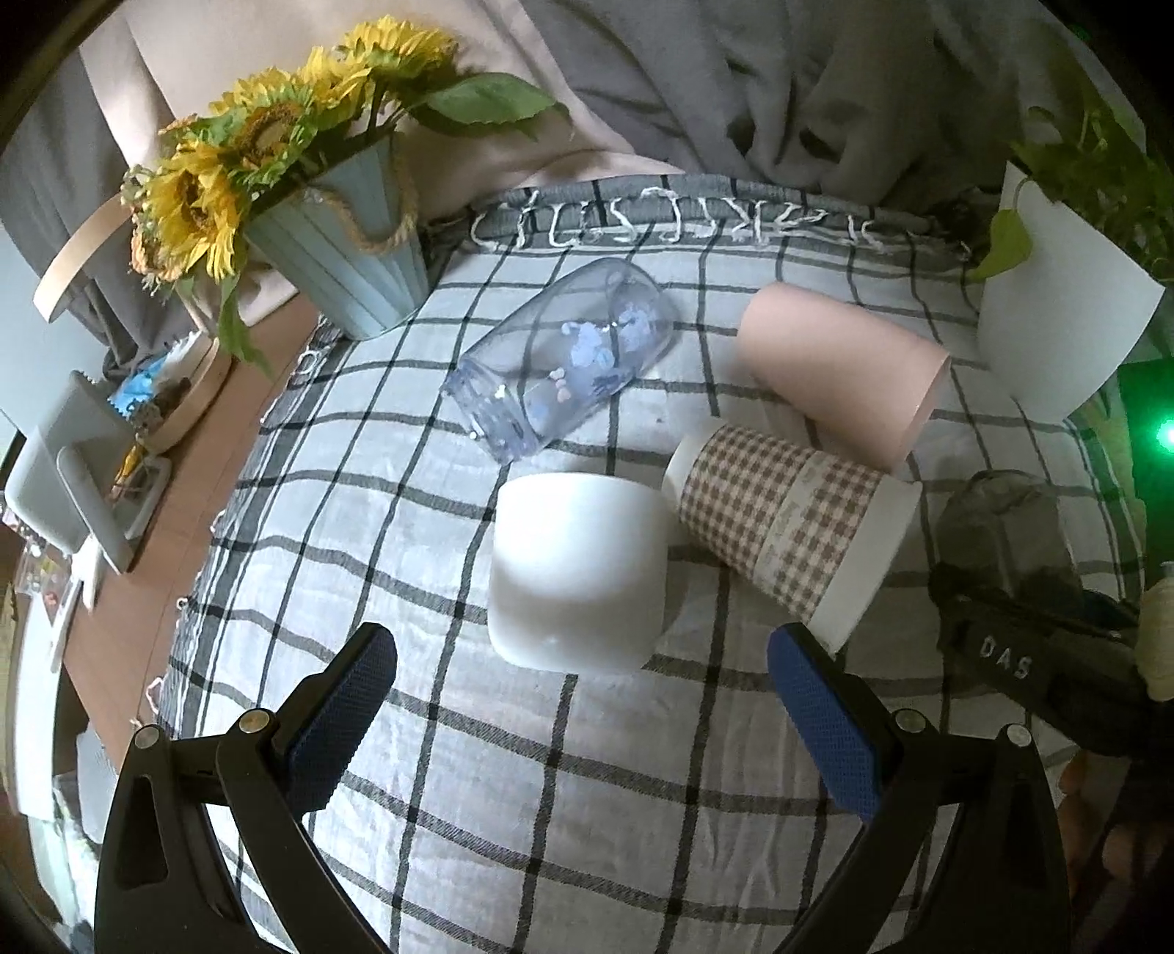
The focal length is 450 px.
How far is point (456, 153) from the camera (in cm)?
30.4
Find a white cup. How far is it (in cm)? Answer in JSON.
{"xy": [580, 573], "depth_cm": 14.2}
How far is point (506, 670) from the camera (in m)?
0.19
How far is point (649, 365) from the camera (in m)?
0.26
